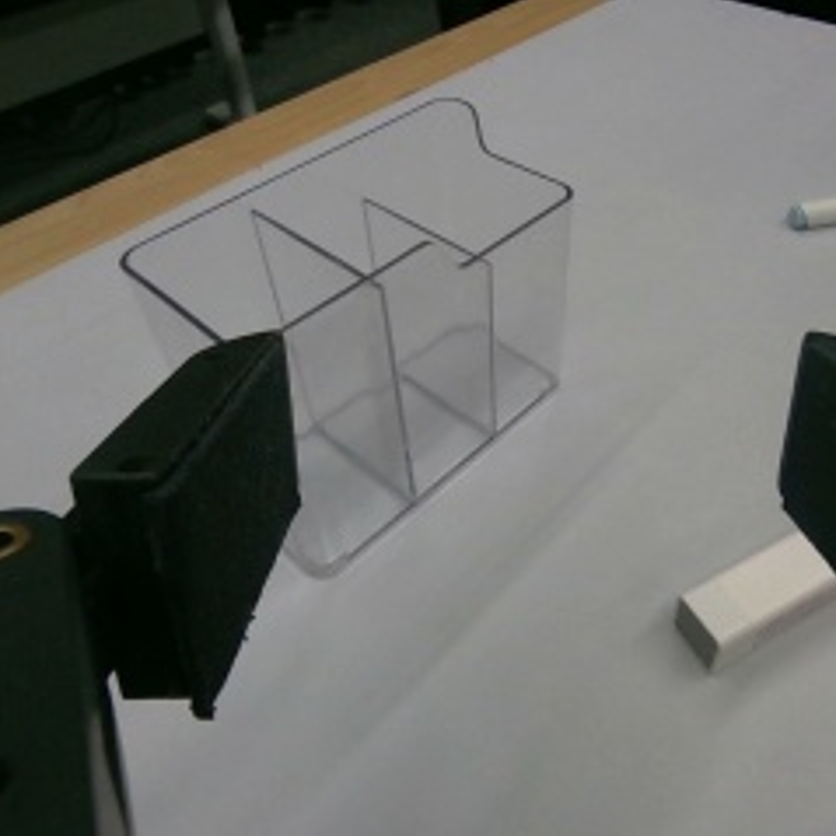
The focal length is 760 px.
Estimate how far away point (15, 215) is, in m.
1.696
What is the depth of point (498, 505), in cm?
27.1
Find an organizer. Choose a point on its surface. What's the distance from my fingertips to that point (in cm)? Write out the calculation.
Where the fingertips would meet: pixel (519, 383), depth ≈ 10.8 cm
Organizer: pixel (411, 337), depth ≈ 21.9 cm
Ahead = object depth - fingertip depth = 21.9 - 10.8 = 11.1 cm
Right of the fingertips ≈ -2.6 cm
Down from the fingertips ≈ -1.8 cm
Distance = √(ahead² + right² + down²) = √(11.1² + (-2.6)² + (-1.8)²) = 11.5 cm
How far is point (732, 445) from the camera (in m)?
0.286
